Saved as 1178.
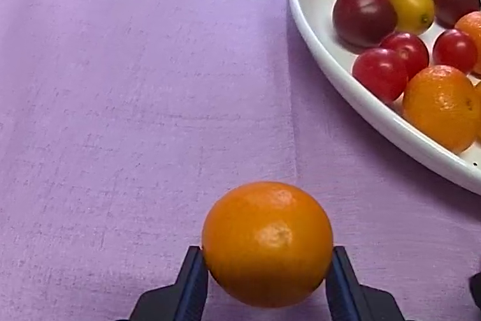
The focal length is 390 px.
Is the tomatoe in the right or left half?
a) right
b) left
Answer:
a
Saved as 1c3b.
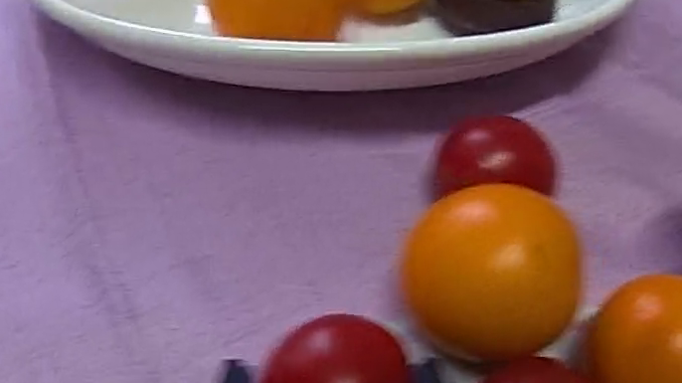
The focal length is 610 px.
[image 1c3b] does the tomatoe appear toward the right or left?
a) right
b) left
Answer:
a
